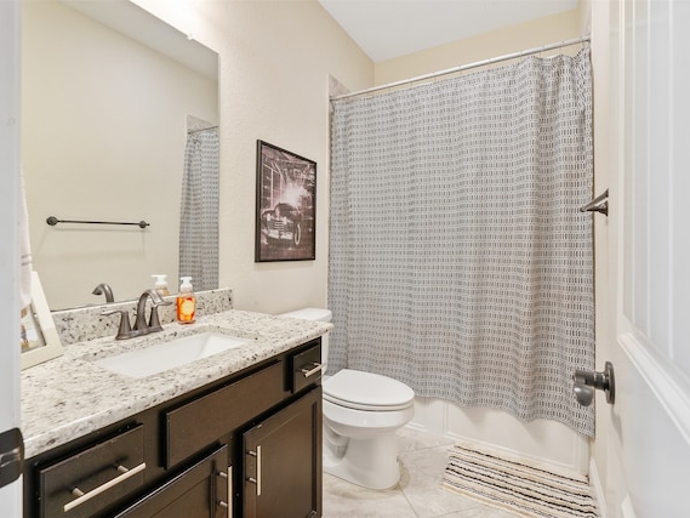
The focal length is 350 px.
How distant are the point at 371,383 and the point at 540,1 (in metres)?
2.56

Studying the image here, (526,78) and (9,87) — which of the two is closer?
(9,87)

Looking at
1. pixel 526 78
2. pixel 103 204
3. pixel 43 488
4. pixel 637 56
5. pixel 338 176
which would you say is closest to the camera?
pixel 637 56

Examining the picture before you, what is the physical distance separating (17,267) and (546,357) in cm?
213

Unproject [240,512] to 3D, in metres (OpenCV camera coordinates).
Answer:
(-0.30, 0.72, 0.98)

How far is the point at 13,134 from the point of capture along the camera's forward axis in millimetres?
349

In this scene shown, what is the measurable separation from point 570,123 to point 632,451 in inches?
70.2

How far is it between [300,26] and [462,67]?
99cm

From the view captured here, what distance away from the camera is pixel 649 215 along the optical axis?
0.41 metres

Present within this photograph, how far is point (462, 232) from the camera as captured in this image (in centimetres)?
207

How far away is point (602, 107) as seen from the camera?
1.54 m

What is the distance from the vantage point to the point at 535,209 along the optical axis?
6.13 feet

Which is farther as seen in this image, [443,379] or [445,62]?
[445,62]

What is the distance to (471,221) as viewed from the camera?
2042 millimetres

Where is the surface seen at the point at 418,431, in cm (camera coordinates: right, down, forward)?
(47, 111, 224)

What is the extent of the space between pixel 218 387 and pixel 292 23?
2023 mm

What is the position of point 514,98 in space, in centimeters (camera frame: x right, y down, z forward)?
(94, -89, 194)

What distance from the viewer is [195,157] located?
1.46m

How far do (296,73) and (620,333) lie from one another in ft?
6.75

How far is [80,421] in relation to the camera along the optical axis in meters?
0.60

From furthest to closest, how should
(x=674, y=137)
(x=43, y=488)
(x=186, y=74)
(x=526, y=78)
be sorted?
(x=526, y=78) → (x=186, y=74) → (x=43, y=488) → (x=674, y=137)

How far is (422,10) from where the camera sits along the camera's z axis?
227 centimetres

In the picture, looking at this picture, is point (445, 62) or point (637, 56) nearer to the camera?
point (637, 56)
